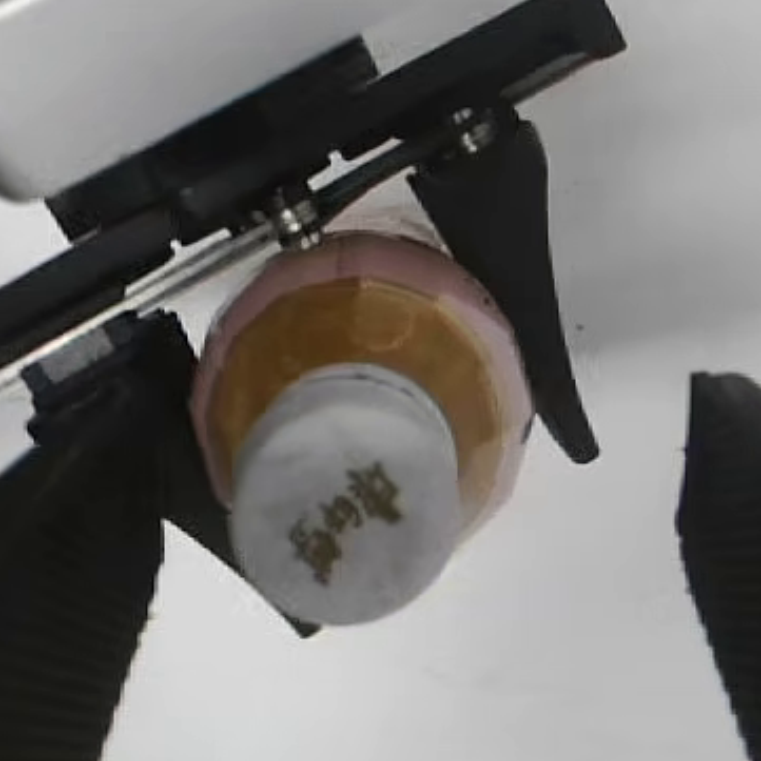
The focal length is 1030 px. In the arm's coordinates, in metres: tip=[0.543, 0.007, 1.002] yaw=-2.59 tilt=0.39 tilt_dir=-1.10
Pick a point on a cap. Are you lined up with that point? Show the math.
Cap: pixel (344, 513)
Going straight down, the gripper lands at: (423, 427)
Error right in the image ≈ -0.011 m
Error up in the image ≈ -0.010 m
Image right, in the arm's axes = (cos(yaw), sin(yaw)) = (cos(-2.59), sin(-2.59)) = (-0.852, -0.524)
Image up, in the arm's axes = (-sin(yaw), cos(yaw)) = (0.524, -0.852)
Move = error right * image right + error up * image up = -0.011 * (-0.852, -0.524) + (-0.010) * (0.524, -0.852) = (0.004, 0.014) m
Target = tip + move = (0.543, 0.007) + (0.004, 0.014) = (0.547, 0.021) m
Distance to move = sqrt(0.004^2 + 0.014^2) = 0.015 m
Lined up (within 0.02 m)? 0.015 < 0.02, so yes
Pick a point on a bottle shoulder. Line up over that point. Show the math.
Bottle shoulder: pixel (369, 332)
Going straight down, the gripper lands at: (423, 427)
Error right in the image ≈ -0.008 m
Error up in the image ≈ 0.008 m
Image right, in the arm's axes = (cos(yaw), sin(yaw)) = (cos(-2.59), sin(-2.59)) = (-0.852, -0.524)
Image up, in the arm's axes = (-sin(yaw), cos(yaw)) = (0.524, -0.852)
Move = error right * image right + error up * image up = -0.008 * (-0.852, -0.524) + 0.008 * (0.524, -0.852) = (0.011, -0.003) m
Target = tip + move = (0.543, 0.007) + (0.011, -0.003) = (0.554, 0.004) m
Distance to move = sqrt(0.011^2 + (-0.003)^2) = 0.011 m
Lined up to begin with (within 0.02 m)? 0.011 < 0.02, so yes
